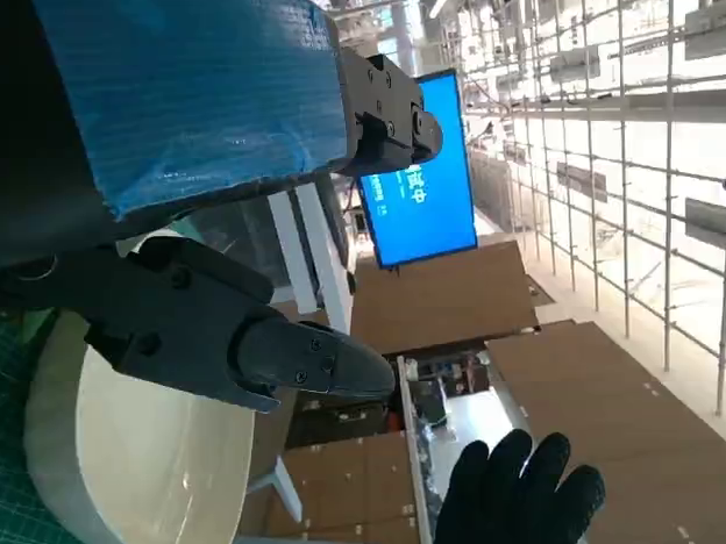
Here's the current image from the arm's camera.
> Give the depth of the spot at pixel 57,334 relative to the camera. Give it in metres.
It's about 0.273 metres away.
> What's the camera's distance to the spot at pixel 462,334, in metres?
Estimated at 3.775 metres.
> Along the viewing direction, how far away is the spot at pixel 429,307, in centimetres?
Maybe 392.0 centimetres.
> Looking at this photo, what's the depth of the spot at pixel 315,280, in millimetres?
The spot at pixel 315,280 sits about 1391 millimetres away.
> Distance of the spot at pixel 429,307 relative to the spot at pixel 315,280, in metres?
The distance is about 2.643 metres.
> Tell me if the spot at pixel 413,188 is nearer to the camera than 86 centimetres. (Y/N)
N
